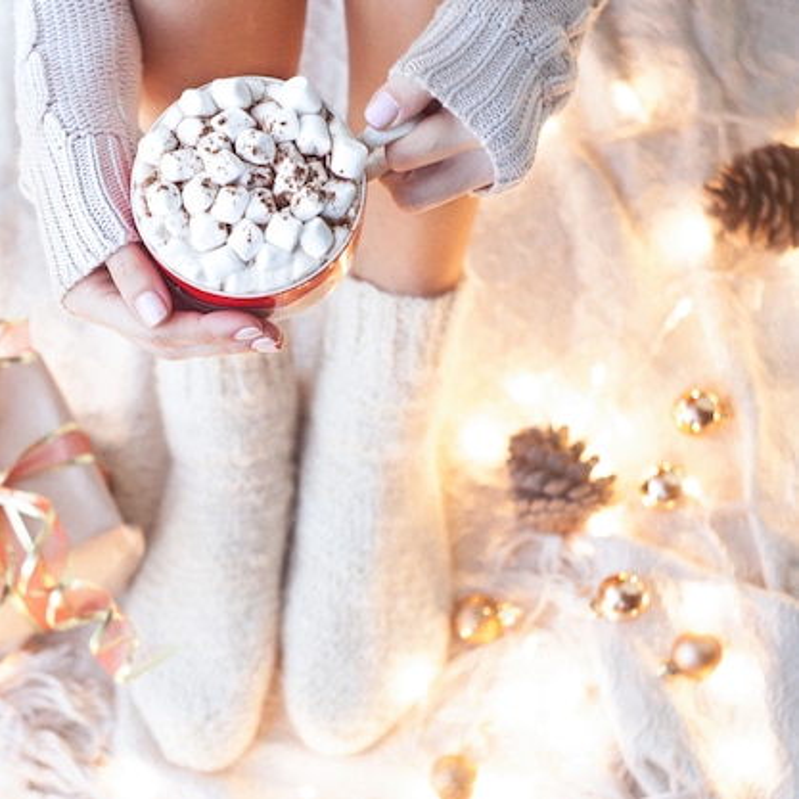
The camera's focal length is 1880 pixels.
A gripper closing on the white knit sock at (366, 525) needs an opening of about 0.09m.
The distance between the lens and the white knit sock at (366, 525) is 1.16m.
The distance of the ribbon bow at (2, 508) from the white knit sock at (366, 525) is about 0.22m.
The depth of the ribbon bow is 1.14m.
